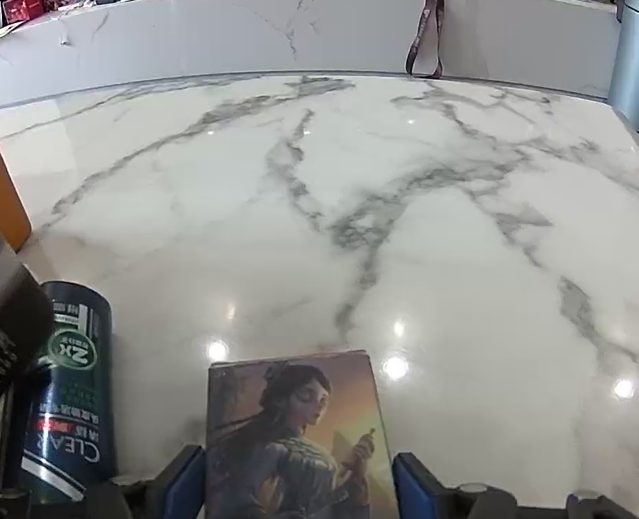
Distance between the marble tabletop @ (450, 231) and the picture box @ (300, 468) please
Approximately 17.4 centimetres.
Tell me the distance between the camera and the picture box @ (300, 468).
Approximately 12.3 centimetres.
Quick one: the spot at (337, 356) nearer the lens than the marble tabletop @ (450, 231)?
Yes.
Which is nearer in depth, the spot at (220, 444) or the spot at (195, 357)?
The spot at (220, 444).
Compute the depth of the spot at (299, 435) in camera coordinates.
Approximately 13.1 centimetres.
